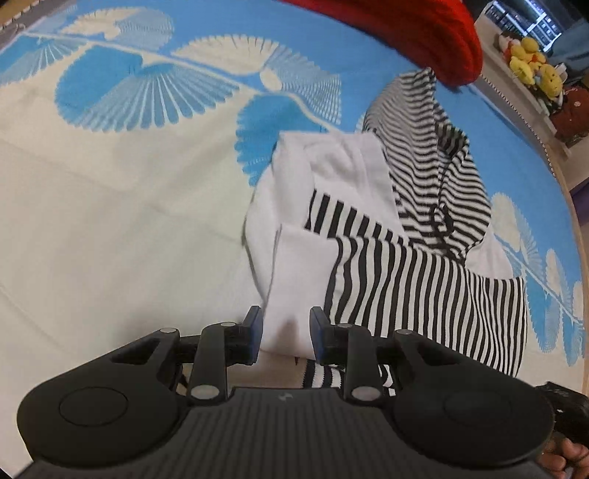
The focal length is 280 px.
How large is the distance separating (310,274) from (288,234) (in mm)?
45

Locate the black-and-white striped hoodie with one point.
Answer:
(416, 279)

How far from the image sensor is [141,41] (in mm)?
299

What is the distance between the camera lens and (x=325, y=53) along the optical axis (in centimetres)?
43.1

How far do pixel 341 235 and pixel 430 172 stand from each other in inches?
7.80

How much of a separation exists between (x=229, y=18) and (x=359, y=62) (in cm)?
27.6

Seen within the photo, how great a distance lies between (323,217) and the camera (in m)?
0.288

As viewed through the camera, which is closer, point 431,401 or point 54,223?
point 431,401

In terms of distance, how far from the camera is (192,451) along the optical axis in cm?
4.0

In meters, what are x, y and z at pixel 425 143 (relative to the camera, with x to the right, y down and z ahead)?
(0.218, -0.165, 0.381)

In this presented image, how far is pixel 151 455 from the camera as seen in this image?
0.036 m

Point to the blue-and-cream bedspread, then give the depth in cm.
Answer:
(110, 220), 22.4 cm

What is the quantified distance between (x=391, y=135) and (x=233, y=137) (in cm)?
23.5

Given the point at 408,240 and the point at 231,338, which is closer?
the point at 231,338

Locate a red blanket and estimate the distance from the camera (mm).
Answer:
(412, 29), 457 mm

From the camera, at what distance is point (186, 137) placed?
0.279 meters

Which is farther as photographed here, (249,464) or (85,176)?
(85,176)

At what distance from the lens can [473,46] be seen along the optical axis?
0.416m

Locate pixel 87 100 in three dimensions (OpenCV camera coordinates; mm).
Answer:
(-258, -188, 245)

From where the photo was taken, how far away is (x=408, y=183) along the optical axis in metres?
0.347
